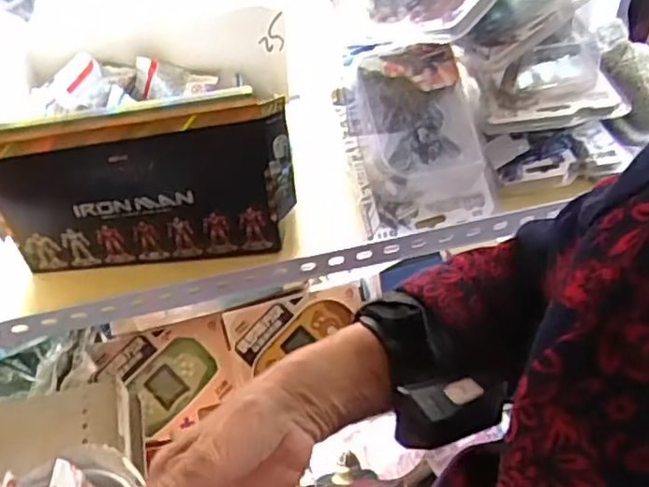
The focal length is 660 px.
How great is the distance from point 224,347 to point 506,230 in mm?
370

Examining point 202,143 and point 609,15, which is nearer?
point 202,143

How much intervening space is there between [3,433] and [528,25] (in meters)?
0.596

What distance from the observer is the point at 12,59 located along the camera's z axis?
0.619 metres

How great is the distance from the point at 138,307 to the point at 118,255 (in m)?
0.057

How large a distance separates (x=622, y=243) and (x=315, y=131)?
59.9cm

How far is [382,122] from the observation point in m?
0.601

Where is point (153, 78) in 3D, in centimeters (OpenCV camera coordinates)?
(-16.6, -16.0, 63.3)

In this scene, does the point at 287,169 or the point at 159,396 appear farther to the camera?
the point at 159,396

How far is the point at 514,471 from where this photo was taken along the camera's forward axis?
23.3 cm

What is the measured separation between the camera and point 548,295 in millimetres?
384

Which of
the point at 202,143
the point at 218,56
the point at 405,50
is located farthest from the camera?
the point at 218,56

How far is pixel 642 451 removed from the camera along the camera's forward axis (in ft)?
0.727

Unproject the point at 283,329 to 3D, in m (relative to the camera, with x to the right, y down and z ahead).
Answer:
(-0.050, 0.104, 0.800)

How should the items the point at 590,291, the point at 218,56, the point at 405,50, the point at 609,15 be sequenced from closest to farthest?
1. the point at 590,291
2. the point at 405,50
3. the point at 218,56
4. the point at 609,15

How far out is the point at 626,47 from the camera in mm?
678

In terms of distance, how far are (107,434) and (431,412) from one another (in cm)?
33.5

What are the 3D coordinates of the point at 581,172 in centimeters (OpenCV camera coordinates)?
(23.6, -6.5, 62.8)

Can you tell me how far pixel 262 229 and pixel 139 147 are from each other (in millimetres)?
130

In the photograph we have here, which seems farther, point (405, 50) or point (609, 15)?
point (609, 15)

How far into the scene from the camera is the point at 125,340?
31.47 inches

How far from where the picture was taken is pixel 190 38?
62.8cm

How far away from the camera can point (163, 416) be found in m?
0.781
